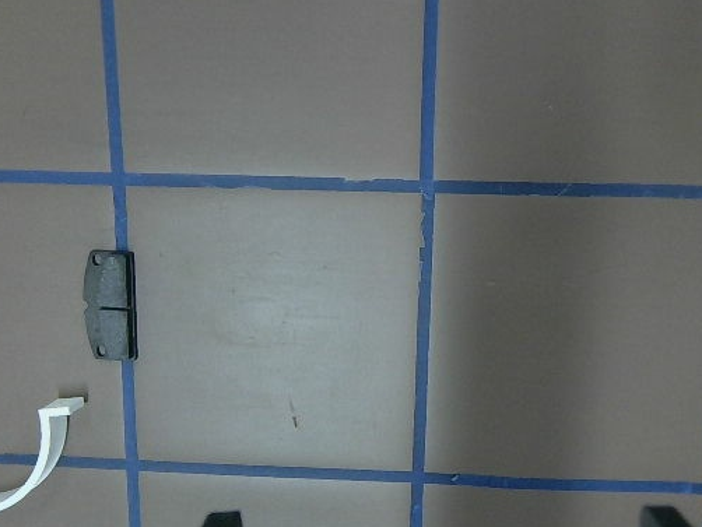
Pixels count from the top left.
1. Estimate the distance from the camera to the spot at (17, 441).
roughly 556 mm
2. Would you say the spot at (578, 468) lies more than 300 mm from where the camera is?
yes
3. Along the viewing direction, how far away is the spot at (69, 234)?
roughly 525 mm
4. Between the spot at (51, 522) and the spot at (515, 122), what's closest to the camera?
the spot at (515, 122)
5. The spot at (539, 73) is how far from the camera?
roughly 470 mm
6. Say the depth of the spot at (132, 348).
roughly 527 mm
